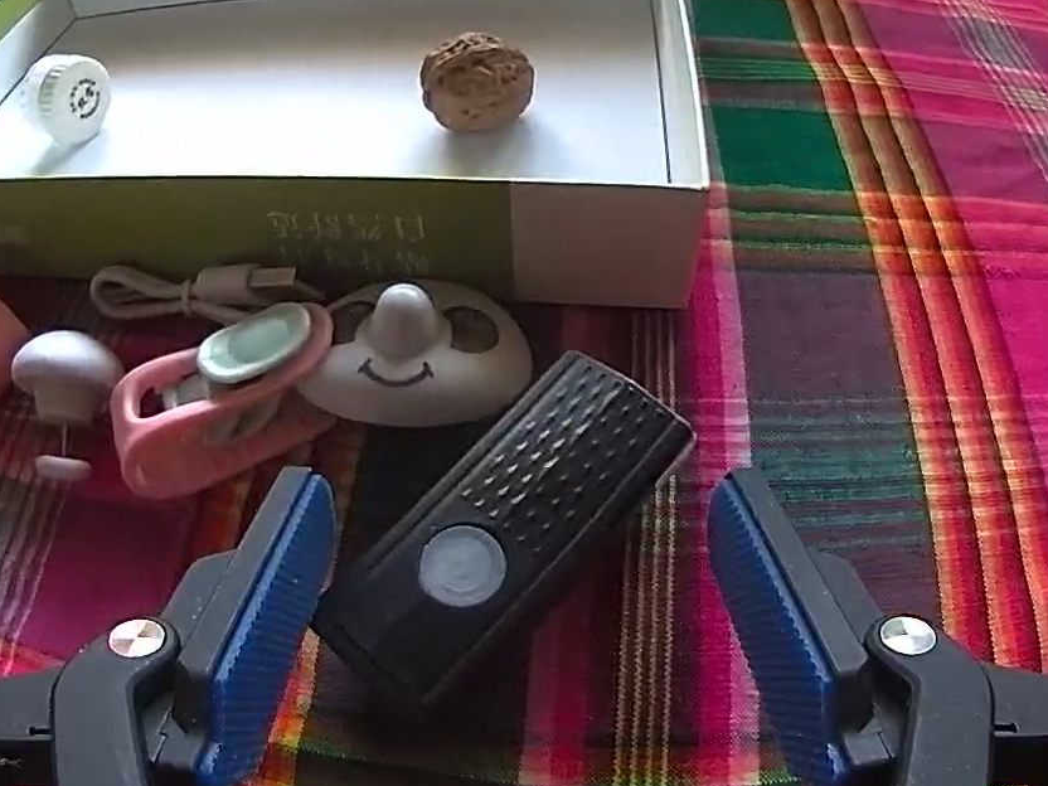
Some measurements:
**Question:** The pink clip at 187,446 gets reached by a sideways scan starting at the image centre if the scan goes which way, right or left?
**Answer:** left

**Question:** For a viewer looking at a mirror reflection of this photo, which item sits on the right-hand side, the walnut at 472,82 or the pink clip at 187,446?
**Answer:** the pink clip

